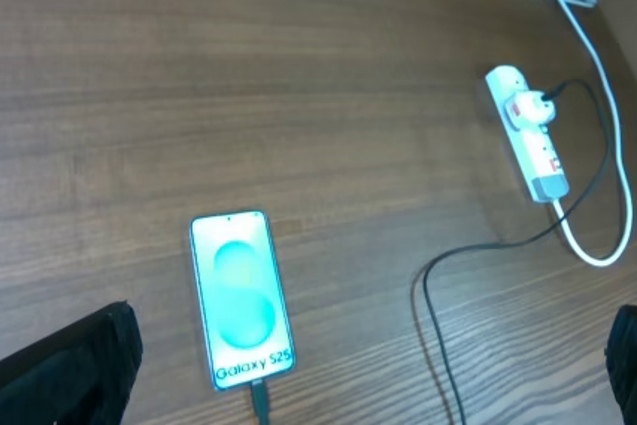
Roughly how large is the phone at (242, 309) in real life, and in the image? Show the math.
Real size ≈ 14.4 cm
Endpoints: (227, 214), (254, 378)
Size in the image = √((254 − 227)² + (378 − 214)²) = 166 px
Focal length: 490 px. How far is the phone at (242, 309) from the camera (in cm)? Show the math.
Distance from the camera = focal length × real size ÷ size in the image = 490 × 14.4 ÷ 166 = 42.5 cm
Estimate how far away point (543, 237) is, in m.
0.641
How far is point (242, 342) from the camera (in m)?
0.408
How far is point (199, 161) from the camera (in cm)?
45.9
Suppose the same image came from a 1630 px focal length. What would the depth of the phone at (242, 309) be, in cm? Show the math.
Distance from the camera = focal length × real size ÷ size in the image = 1630 × 14.4 ÷ 166 = 141.4 cm
